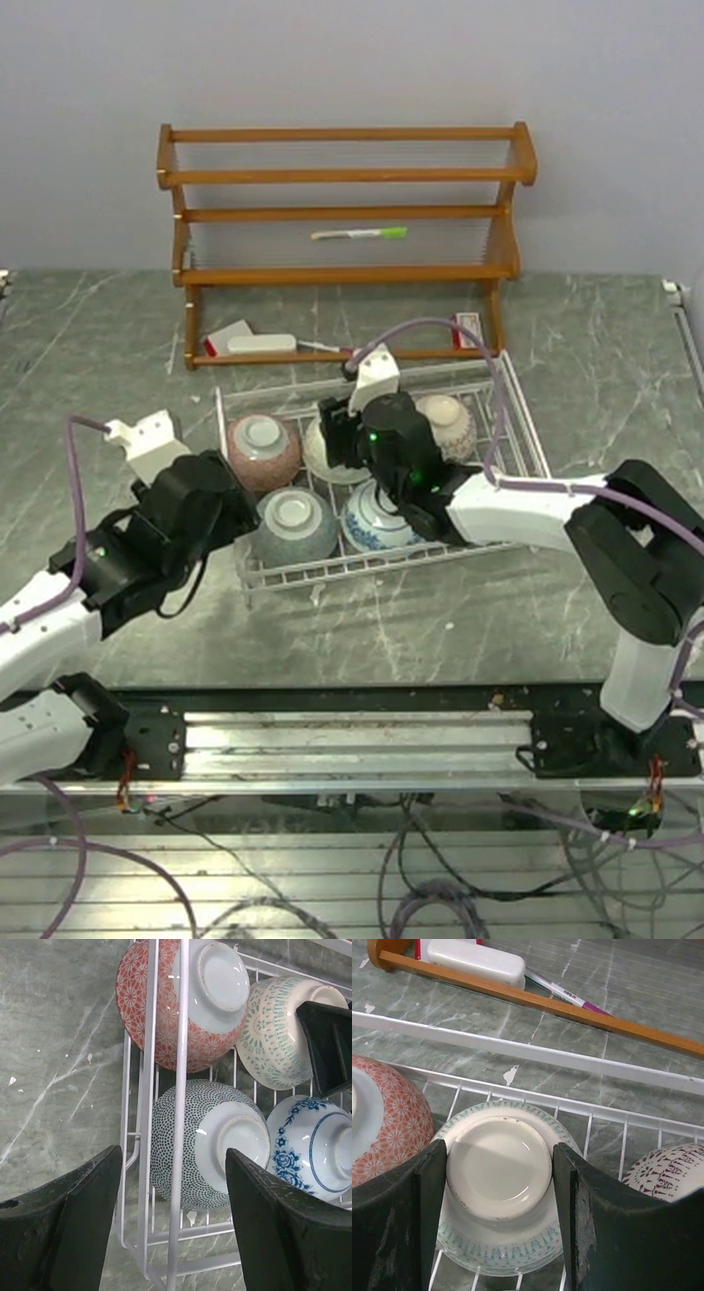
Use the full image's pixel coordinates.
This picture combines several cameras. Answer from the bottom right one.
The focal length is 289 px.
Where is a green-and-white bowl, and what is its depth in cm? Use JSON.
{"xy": [493, 1236], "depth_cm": 14.3}
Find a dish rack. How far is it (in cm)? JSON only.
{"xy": [566, 1056], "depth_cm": 16.5}
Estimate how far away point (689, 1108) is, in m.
0.268
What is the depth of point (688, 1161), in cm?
16.6
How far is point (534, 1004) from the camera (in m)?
0.288
